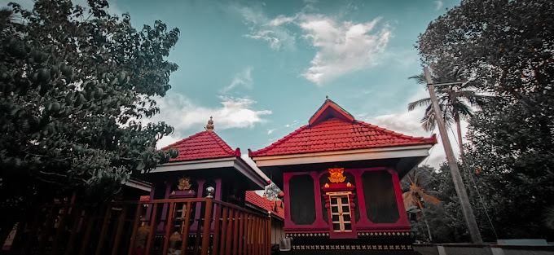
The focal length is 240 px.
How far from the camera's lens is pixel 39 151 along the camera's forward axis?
3.47 meters

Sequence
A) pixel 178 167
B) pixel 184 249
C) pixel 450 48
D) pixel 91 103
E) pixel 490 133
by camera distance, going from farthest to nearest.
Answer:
pixel 450 48, pixel 490 133, pixel 178 167, pixel 91 103, pixel 184 249

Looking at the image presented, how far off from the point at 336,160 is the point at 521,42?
9.88 m

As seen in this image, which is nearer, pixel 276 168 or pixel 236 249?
pixel 236 249

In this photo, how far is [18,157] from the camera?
3.18 meters

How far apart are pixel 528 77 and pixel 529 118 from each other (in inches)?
68.7

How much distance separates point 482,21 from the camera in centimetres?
1191

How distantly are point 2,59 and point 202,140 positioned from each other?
5.96m

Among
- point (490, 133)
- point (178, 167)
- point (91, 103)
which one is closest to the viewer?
point (91, 103)

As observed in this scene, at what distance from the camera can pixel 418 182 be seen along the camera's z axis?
1064 inches

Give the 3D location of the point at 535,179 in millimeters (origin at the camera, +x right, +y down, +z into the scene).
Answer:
(9864, 1988, 9031)

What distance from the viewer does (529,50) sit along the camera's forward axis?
31.1ft

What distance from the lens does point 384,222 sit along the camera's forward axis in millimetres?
6730

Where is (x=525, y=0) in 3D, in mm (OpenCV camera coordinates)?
(10197, -5207, 9703)

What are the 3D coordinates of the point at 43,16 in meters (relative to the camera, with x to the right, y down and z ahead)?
(-3.89, -1.85, 3.95)

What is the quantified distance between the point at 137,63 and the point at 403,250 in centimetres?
782

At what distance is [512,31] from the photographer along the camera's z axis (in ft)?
33.7

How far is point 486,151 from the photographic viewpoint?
11477 millimetres

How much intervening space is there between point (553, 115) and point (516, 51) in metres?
2.93

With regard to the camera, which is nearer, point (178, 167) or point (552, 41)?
point (178, 167)

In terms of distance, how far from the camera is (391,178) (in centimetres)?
714

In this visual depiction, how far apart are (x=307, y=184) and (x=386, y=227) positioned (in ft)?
8.22
